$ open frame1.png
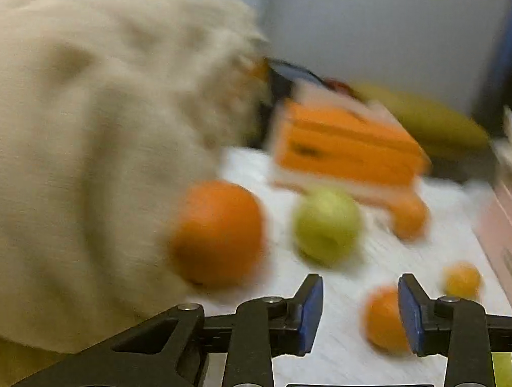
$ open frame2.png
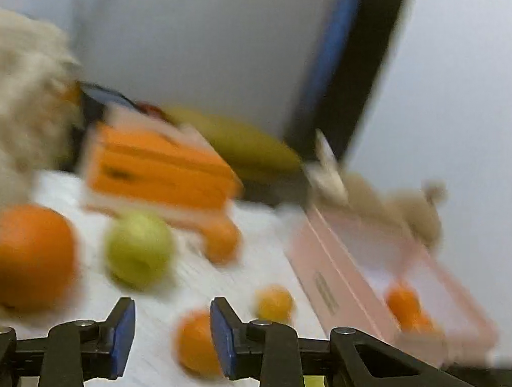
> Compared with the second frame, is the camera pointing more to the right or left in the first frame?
left
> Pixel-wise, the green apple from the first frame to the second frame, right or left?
left
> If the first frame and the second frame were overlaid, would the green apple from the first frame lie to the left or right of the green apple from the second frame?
right
